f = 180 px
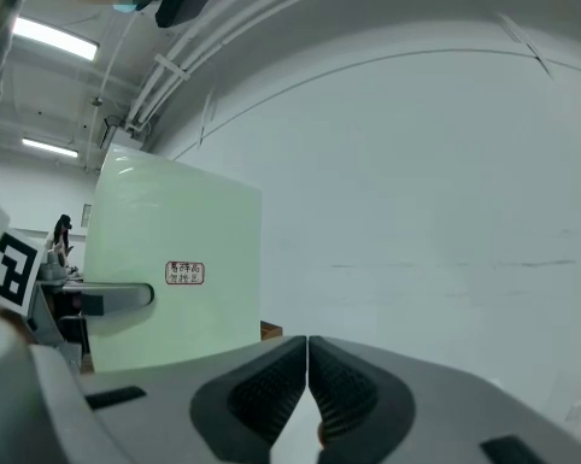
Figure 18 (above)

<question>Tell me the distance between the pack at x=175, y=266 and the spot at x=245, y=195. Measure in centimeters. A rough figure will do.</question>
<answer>16 centimeters</answer>
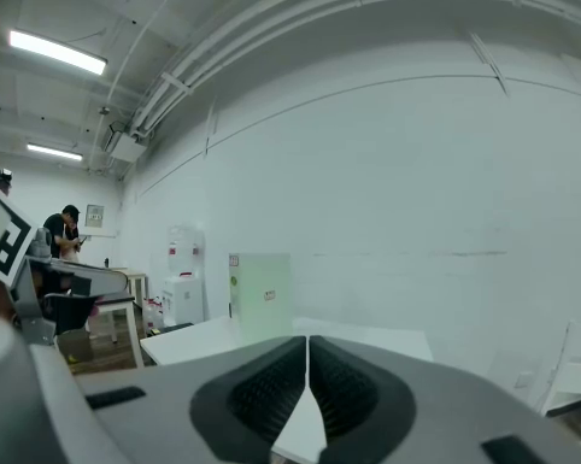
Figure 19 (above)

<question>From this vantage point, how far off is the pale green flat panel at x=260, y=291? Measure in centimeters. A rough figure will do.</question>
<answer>57 centimeters</answer>
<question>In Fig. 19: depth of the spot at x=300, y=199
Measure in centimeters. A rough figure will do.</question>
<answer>114 centimeters</answer>
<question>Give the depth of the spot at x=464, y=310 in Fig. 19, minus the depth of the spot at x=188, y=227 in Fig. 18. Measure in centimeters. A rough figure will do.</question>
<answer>37 centimeters</answer>
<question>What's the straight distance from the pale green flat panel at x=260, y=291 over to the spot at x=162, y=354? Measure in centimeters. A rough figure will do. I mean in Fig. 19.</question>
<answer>40 centimeters</answer>
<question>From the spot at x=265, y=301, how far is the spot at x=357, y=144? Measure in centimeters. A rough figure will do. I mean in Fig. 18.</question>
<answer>87 centimeters</answer>
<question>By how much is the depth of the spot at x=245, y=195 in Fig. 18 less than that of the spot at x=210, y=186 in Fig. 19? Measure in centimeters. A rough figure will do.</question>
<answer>137 centimeters</answer>
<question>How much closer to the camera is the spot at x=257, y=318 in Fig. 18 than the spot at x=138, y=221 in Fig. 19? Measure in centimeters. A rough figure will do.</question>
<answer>259 centimeters</answer>
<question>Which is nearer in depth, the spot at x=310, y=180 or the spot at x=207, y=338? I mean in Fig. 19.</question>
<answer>the spot at x=207, y=338</answer>
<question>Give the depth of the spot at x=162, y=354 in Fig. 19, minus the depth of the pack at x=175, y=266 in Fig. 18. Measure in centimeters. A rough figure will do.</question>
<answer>23 centimeters</answer>
